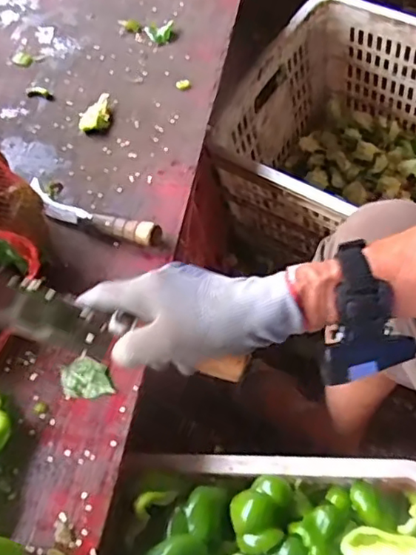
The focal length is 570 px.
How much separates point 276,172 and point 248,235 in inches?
9.59

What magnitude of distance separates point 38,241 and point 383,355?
371 mm

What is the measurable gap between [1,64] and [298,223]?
1.493 feet

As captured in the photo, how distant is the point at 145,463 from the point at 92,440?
0.228ft

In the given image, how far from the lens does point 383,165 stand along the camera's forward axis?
95.1 centimetres

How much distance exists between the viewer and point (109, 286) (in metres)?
0.425

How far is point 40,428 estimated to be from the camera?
56.7 cm

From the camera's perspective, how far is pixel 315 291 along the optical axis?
15.17 inches

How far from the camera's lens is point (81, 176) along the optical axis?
0.686 meters

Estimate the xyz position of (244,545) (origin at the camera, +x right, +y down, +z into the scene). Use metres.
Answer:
(0.037, 0.240, 0.534)

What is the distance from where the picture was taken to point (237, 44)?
1158 mm

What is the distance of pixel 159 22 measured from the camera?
777mm

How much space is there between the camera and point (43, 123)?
2.419ft

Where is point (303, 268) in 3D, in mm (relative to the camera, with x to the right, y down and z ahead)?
(69, -8, 391)

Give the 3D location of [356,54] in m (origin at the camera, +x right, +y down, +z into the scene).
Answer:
(0.250, -0.375, 0.902)

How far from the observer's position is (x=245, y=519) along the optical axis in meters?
0.535
